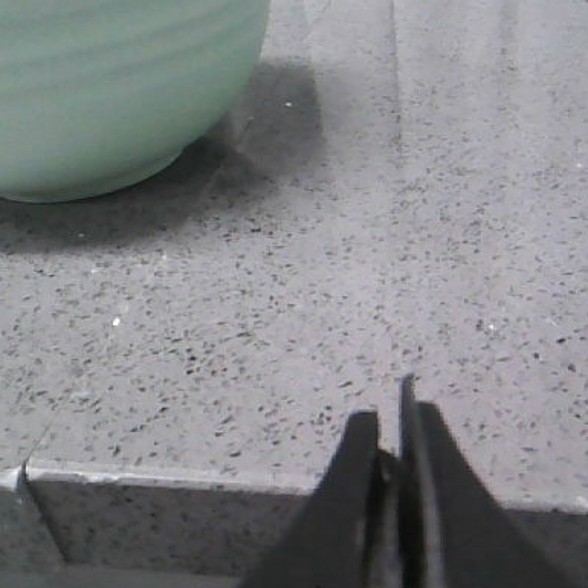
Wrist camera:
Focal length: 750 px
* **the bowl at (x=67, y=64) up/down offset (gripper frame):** up by 4.6 cm
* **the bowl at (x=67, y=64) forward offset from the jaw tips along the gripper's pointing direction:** 13.7 cm
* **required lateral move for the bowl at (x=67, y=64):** left
